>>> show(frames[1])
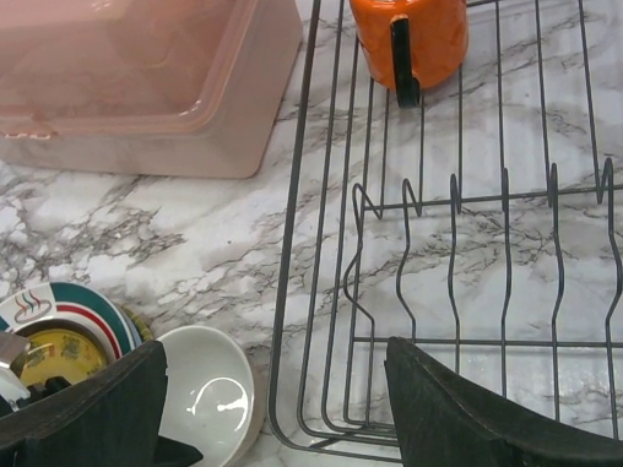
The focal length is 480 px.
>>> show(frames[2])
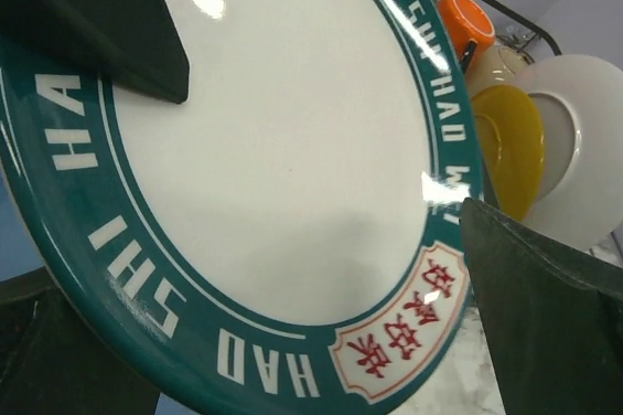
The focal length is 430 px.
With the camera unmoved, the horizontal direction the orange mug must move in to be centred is left.
